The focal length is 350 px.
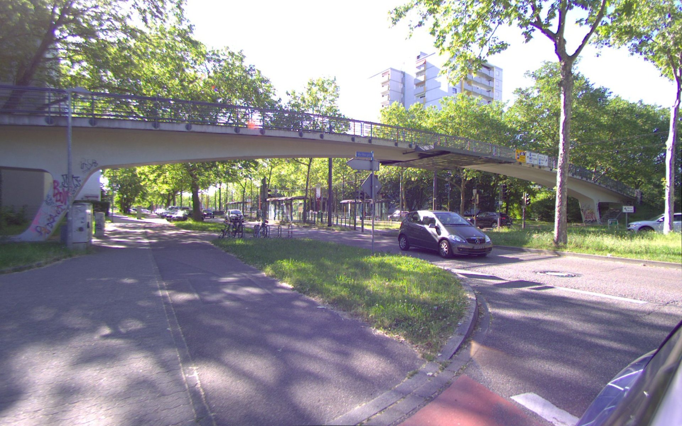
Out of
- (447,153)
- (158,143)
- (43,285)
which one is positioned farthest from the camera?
(447,153)

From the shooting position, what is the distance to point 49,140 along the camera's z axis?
44.0ft

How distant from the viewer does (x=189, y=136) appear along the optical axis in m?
16.2

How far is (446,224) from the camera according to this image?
482 inches

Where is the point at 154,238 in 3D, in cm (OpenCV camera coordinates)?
(-792, 124, 1536)

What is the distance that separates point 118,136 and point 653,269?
18717mm

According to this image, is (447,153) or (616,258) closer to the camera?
(616,258)

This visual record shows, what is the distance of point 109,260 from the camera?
914cm

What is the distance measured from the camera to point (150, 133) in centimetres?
1531

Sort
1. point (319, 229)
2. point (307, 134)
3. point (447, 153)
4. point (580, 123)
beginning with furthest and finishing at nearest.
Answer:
point (580, 123), point (319, 229), point (447, 153), point (307, 134)

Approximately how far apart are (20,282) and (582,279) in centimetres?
1132

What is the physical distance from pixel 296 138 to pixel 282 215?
2103 cm

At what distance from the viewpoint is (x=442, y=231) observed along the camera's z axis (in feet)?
39.7

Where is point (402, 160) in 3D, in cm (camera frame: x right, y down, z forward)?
(497, -350, 2632)

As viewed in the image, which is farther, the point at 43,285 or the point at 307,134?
the point at 307,134

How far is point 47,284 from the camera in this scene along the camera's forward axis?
250 inches

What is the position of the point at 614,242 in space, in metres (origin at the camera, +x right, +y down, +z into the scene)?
(10.23, 1.21, 12.99)

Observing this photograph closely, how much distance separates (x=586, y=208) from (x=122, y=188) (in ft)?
282

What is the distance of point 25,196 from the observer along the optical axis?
29463mm

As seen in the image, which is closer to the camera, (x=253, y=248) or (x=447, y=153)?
(x=253, y=248)

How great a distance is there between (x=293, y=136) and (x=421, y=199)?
59.6m

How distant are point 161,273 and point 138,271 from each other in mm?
653

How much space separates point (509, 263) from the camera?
10.4 m
